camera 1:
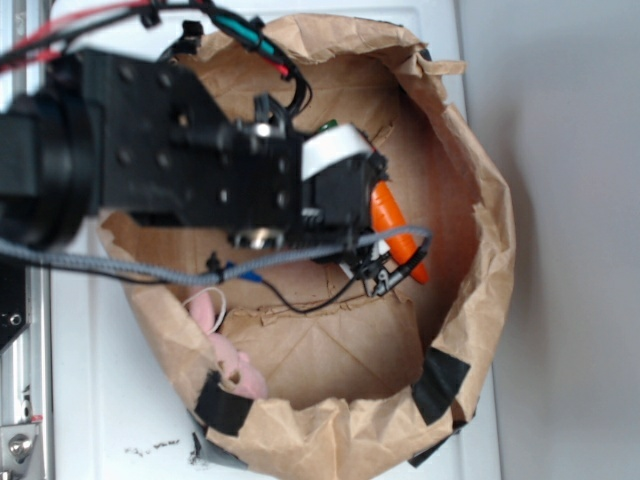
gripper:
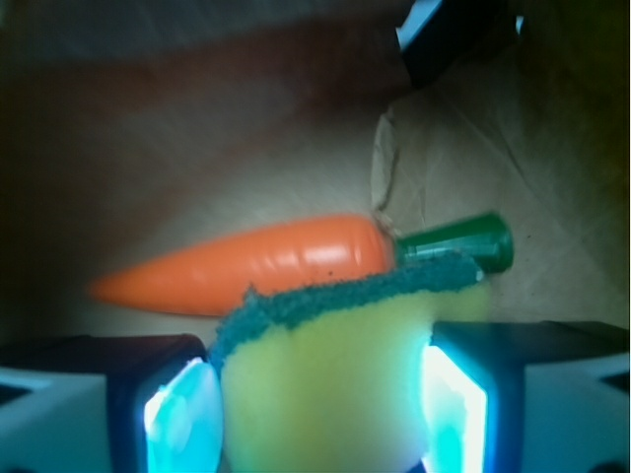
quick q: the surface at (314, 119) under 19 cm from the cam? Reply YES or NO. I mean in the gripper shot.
YES
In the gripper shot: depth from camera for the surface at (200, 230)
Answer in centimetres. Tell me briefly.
About 11.4 cm.
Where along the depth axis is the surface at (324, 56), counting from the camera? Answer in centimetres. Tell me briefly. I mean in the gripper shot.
Approximately 11.1 cm.
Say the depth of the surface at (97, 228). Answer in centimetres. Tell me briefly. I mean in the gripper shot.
About 10.7 cm from the camera.
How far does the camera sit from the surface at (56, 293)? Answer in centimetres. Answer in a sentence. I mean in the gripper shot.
The depth is 10.8 cm.
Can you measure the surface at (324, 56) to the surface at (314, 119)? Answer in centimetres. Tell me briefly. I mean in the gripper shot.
2.1 cm
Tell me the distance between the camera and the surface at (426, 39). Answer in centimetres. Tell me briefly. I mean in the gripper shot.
Depth: 10.8 cm.
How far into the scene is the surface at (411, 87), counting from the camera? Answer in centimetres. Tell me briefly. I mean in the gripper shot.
Depth: 11.9 cm.
